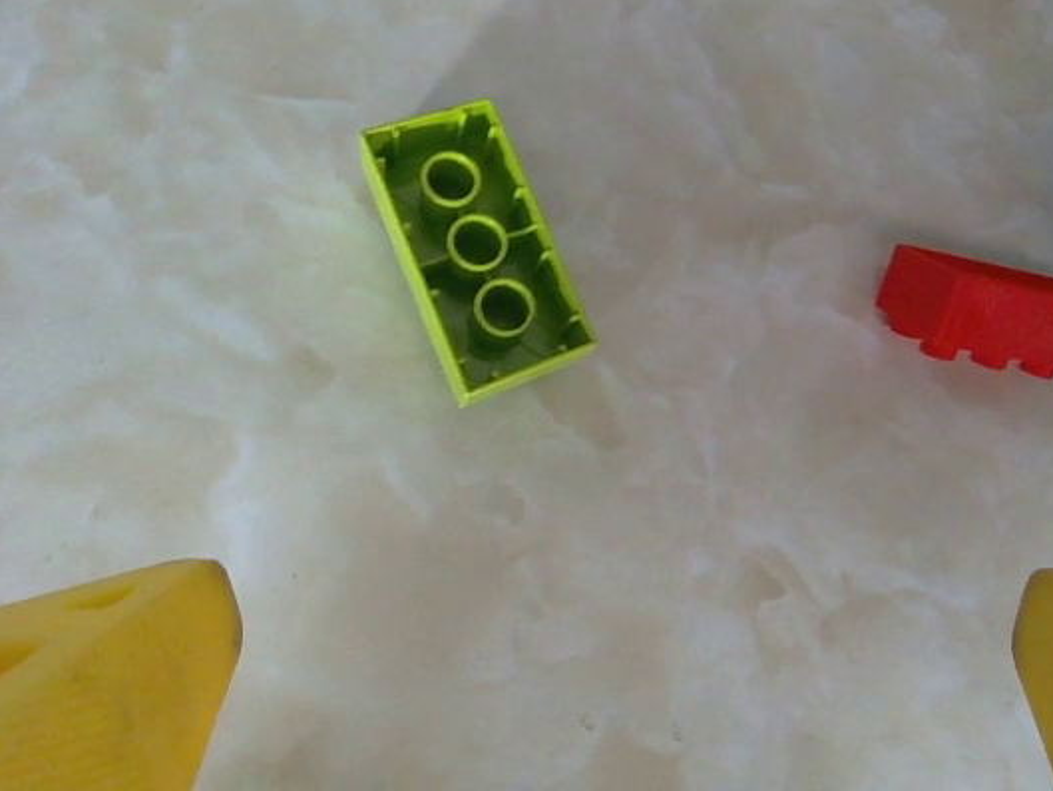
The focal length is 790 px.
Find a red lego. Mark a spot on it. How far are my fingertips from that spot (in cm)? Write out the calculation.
Where the fingertips would meet: at (626, 605), depth ≈ 9.4 cm
Red lego: at (944, 301), depth ≈ 19.6 cm
Forward = object depth − fingertip depth = 19.6 − 9.4 = 10.2 cm
Right of the fingertips ≈ 8.1 cm
Down from the fingertips ≈ -3.9 cm
Distance = √(forward² + right² + down²) = √(10.2² + 8.1² + (-3.9)²) = 13.6 cm
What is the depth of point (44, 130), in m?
0.176
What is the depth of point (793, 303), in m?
0.218
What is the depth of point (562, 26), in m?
0.219
